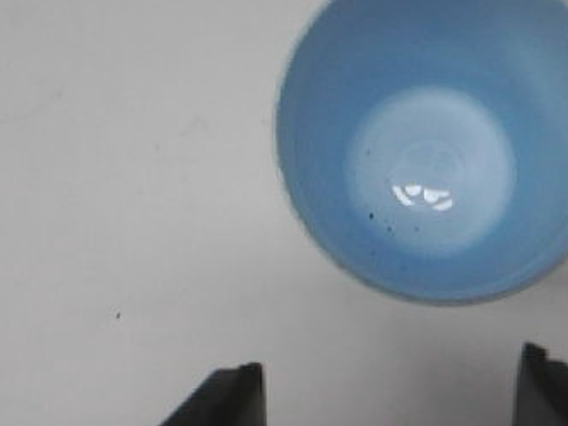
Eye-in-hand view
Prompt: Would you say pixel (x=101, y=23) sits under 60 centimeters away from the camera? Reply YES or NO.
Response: YES

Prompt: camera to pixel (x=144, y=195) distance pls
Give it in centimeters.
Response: About 26.7 centimeters from the camera.

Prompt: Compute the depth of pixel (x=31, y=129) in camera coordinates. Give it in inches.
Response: Its depth is about 10.7 inches.

